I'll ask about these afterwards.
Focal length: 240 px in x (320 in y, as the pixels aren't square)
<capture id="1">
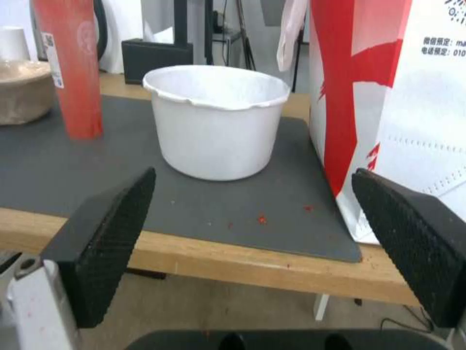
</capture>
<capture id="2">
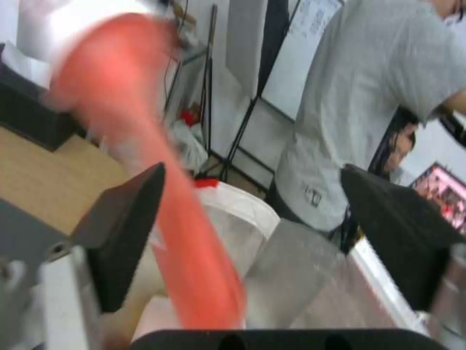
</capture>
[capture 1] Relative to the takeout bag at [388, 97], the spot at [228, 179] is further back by 13.6 cm.
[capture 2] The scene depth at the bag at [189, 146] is 194.4 cm.
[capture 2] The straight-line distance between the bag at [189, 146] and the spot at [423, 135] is 227.2 cm.
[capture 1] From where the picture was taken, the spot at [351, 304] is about 119.5 cm away.
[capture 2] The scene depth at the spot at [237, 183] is 273.7 cm.
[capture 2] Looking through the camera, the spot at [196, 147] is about 195.8 cm away.
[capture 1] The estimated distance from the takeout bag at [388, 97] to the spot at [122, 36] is 86.1 cm.
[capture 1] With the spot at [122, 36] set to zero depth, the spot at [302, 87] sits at 194.4 cm.
